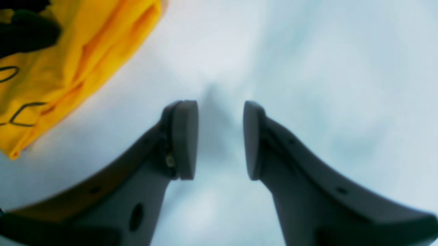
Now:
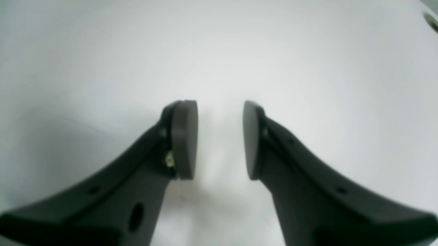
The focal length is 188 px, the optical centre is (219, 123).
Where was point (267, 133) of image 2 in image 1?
on the gripper
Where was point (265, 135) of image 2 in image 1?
on the gripper
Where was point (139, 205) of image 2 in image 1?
on the gripper
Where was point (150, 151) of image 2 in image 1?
on the gripper
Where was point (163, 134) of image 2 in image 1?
on the gripper
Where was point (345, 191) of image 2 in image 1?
on the gripper
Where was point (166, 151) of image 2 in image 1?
on the gripper
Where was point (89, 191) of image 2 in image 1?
on the gripper
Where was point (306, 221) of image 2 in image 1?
on the gripper
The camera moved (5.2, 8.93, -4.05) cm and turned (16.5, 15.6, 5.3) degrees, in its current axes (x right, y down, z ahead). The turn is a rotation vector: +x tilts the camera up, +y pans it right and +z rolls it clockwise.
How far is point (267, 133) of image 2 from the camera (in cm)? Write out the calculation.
In image 1: it moves with the camera, so can't triangulate
Estimated depth ~ 8.5 cm
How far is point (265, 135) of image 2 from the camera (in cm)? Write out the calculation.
In image 1: it moves with the camera, so can't triangulate
Estimated depth ~ 8.4 cm
